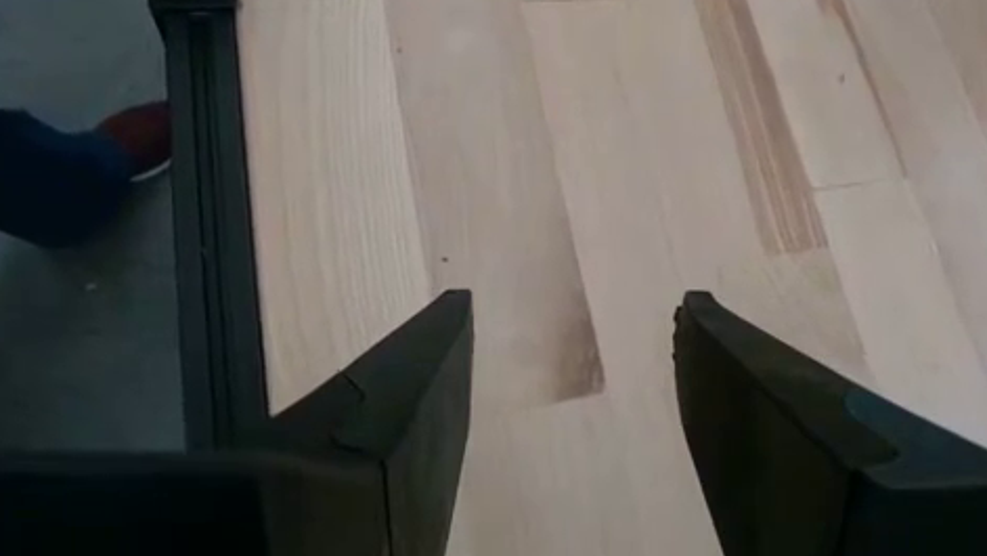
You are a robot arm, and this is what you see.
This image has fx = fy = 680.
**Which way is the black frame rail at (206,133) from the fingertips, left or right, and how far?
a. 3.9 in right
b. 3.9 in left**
b

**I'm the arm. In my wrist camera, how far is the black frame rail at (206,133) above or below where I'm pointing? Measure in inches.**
0.2 in up

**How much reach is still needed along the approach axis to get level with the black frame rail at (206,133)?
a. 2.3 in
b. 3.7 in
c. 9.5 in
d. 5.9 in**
b

